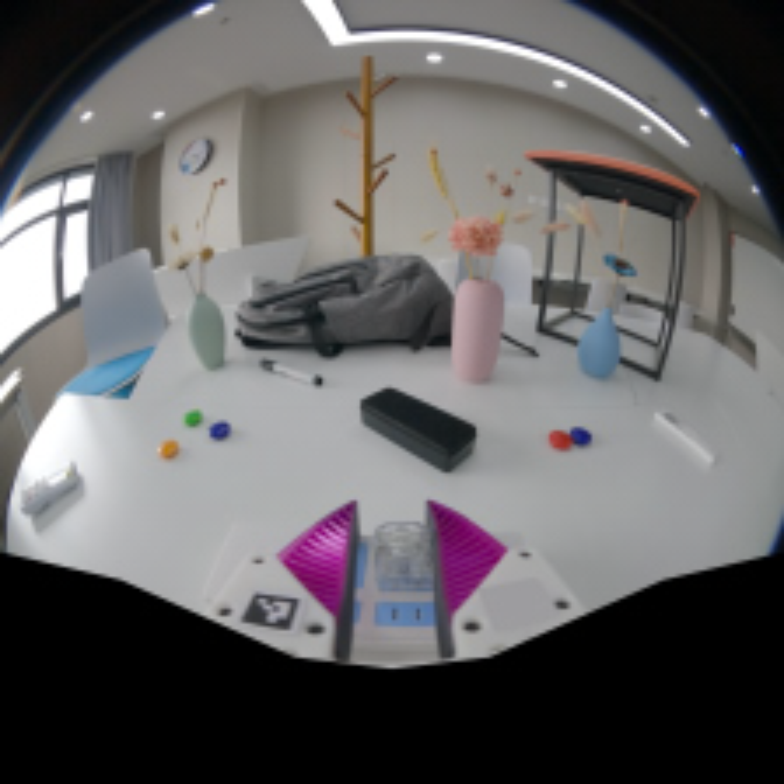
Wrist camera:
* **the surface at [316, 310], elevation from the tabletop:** 87mm
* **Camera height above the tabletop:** 212mm
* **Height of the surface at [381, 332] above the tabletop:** 39mm
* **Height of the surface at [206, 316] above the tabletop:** 105mm
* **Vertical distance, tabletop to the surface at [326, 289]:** 117mm
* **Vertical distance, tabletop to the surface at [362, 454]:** 0mm
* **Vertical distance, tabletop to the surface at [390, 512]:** 0mm
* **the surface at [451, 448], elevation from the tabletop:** 28mm
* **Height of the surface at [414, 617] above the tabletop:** 31mm
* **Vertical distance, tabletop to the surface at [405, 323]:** 55mm
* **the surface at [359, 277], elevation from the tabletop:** 136mm
